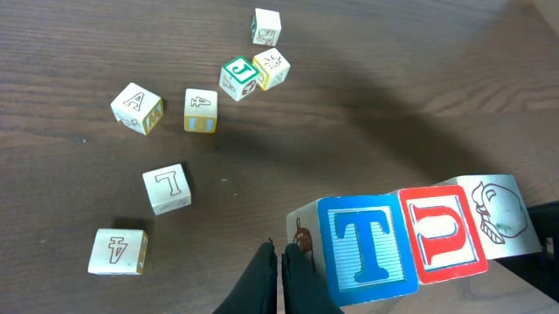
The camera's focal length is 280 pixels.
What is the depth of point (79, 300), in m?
0.202
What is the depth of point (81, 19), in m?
0.295
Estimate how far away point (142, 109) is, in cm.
24.3
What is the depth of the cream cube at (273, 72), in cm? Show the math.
Physical size ≈ 3.9 cm
Endpoints: (263, 52), (279, 84)
Size in pixels = √((279 - 263)² + (84 - 52)²) = 36 px
Depth = focal length × physical size / size in pixels = 280 × 3.9 / 36 = 30.3 cm
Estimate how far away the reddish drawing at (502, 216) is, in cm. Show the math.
Physical size ≈ 2.0 cm
Endpoints: (493, 183), (508, 237)
Size in pixels = √((508 - 493)² + (237 - 183)²) = 56 px
Depth = focal length × physical size / size in pixels = 280 × 2.0 / 56 = 10.0 cm
